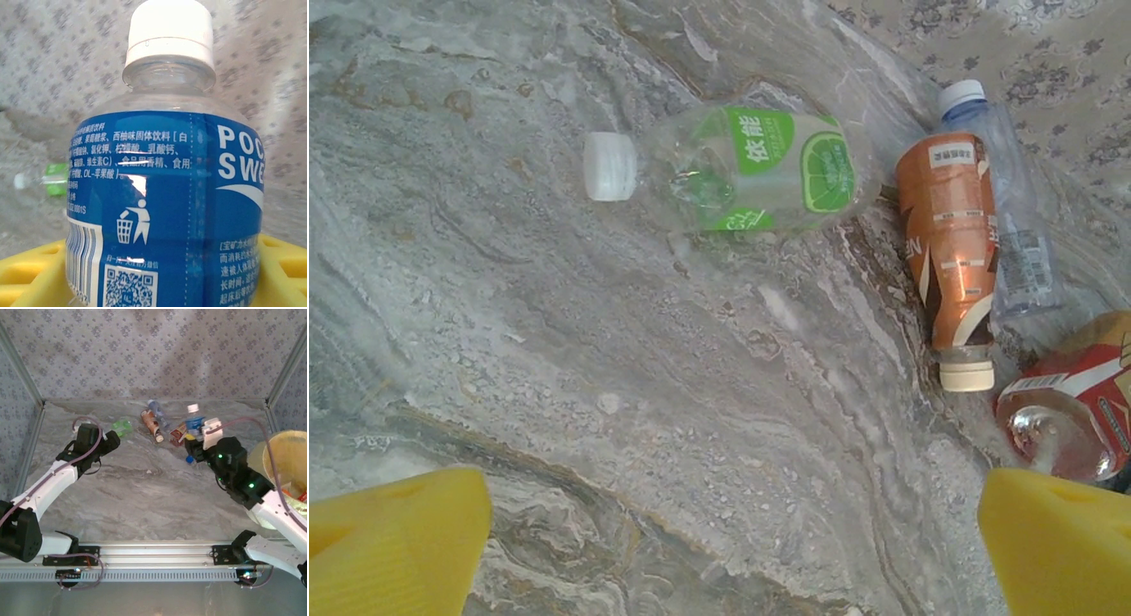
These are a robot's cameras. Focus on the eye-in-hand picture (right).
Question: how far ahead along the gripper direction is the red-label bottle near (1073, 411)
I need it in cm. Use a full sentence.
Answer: In the pointing direction, the distance still to close between the jaws and the red-label bottle near (1073, 411) is 18.2 centimetres.

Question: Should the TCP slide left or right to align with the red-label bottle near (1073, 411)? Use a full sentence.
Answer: Relative to the end effector, the red-label bottle near (1073, 411) falls on the right.

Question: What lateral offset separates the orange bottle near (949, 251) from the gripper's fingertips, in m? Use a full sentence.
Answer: With respect to the gripper tips, the lateral displacement of the orange bottle near (949, 251) is 0.135 metres right.

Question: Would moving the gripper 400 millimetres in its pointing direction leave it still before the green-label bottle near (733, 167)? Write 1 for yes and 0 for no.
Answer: 0

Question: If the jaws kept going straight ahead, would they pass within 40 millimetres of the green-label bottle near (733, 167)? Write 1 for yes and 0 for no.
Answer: 1

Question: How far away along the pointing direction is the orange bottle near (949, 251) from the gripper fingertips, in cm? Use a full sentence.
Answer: Only counting the approach direction, the orange bottle near (949, 251) is forward of the fingertip plane by 23.1 centimetres.

